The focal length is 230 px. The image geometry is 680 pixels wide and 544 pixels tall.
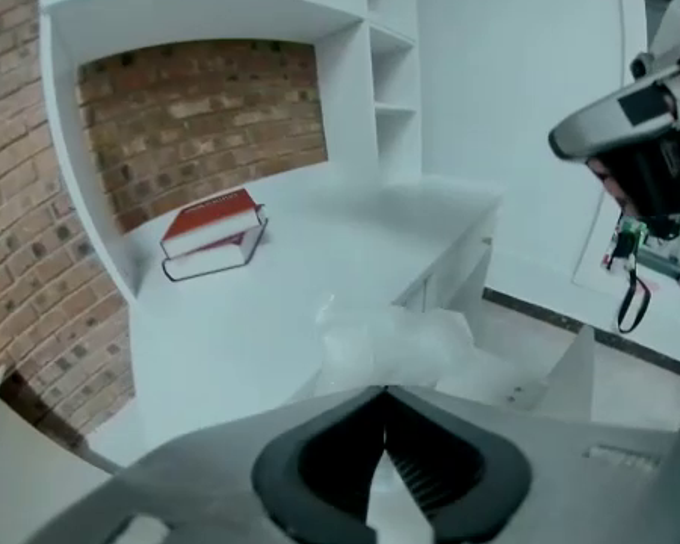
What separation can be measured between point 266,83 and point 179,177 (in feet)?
1.334

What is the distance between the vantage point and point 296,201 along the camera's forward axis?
0.655 metres

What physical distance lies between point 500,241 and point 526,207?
8.39 inches

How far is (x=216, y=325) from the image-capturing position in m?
0.276

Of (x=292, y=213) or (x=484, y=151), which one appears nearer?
(x=292, y=213)

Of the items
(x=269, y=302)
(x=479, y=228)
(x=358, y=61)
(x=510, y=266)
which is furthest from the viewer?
(x=510, y=266)

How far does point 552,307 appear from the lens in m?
0.892

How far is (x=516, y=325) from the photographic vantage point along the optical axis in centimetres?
102.2

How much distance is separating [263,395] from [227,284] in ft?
0.681

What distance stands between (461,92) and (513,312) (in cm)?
120.2

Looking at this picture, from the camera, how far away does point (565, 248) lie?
0.732 meters

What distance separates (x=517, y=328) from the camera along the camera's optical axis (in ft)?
3.292

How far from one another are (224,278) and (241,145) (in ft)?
1.698

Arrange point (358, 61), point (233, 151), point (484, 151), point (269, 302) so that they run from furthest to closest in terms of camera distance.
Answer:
point (484, 151), point (233, 151), point (358, 61), point (269, 302)

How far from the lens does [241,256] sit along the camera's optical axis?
36.8cm

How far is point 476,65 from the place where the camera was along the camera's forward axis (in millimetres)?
636

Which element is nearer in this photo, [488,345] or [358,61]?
[358,61]

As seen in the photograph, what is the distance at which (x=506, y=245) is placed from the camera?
37.07 inches

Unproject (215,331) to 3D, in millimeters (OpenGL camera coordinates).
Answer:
(-155, -73, -268)

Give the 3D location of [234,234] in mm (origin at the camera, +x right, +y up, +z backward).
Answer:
(-178, 61, -373)

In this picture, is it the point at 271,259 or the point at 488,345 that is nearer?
the point at 271,259

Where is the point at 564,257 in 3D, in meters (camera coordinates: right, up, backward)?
(1.027, 0.063, -0.752)

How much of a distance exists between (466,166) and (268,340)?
1.092 metres
